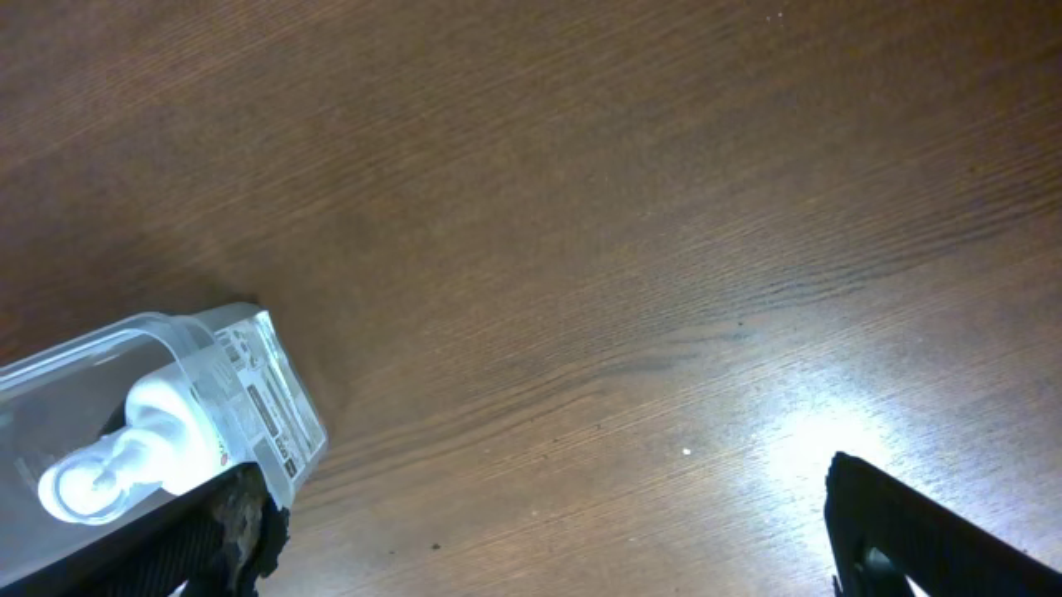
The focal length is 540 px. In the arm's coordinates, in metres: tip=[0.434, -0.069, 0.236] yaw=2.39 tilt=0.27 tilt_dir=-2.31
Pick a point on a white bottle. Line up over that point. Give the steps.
White bottle: pixel (163, 453)
Spot straight below the gripper: (529, 288)
Offset right in the image: about -0.168 m
Offset up in the image: about -0.062 m
Image right, in the arm's axes = (cos(yaw), sin(yaw)) = (cos(2.39), sin(2.39)) = (-0.731, 0.683)
Image up, in the arm's axes = (-sin(yaw), cos(yaw)) = (-0.683, -0.731)
Move = offset right * image right + offset up * image up = -0.168 * (-0.731, 0.683) + (-0.062) * (-0.683, -0.731) = (0.165, -0.069) m
Target = tip + move = (0.434, -0.069) + (0.165, -0.069) = (0.599, -0.138) m
Length of the move = sqrt(0.165^2 + (-0.069)^2) = 0.179 m
Lined up before the move (within 0.02 m)? 0.179 >= 0.02, so no
